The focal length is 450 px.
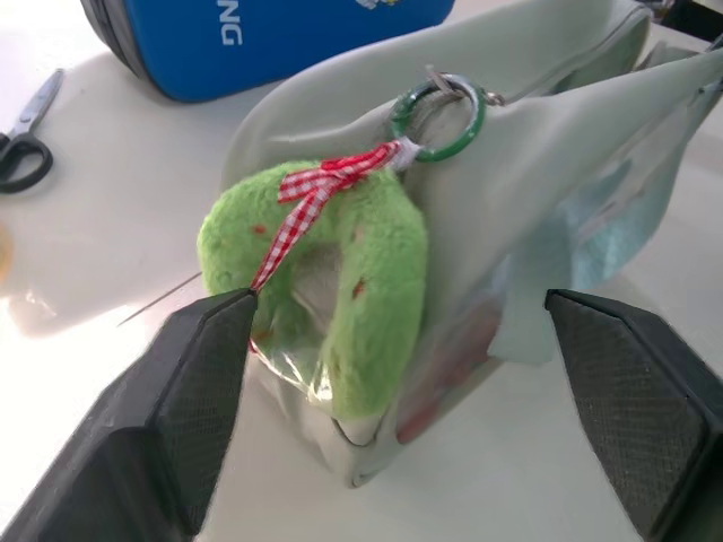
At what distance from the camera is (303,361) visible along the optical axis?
0.385ft

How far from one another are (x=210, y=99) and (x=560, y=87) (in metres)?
0.299

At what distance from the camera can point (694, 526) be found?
62 millimetres

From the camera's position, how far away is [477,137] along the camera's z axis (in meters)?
0.101

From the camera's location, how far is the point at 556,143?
10.2 centimetres

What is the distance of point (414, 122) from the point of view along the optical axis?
0.343 feet

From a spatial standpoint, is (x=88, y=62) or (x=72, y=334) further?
(x=88, y=62)

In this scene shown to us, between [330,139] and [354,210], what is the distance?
26 mm

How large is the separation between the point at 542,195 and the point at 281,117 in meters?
0.068

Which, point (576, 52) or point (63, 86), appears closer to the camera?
point (576, 52)

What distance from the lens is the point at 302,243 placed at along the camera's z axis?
0.106m

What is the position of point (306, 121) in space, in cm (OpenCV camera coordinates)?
(-1.5, -4.1, 12.0)

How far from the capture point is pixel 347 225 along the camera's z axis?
9.6 centimetres

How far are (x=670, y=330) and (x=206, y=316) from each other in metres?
0.080

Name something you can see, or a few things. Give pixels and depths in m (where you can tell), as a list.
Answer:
- green ring (441,108)
- green plush keychain (349,282): 0.093 m

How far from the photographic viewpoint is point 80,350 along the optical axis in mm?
221

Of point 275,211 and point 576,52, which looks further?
point 576,52

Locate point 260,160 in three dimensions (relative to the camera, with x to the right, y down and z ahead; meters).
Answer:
(-0.026, -0.029, 0.116)
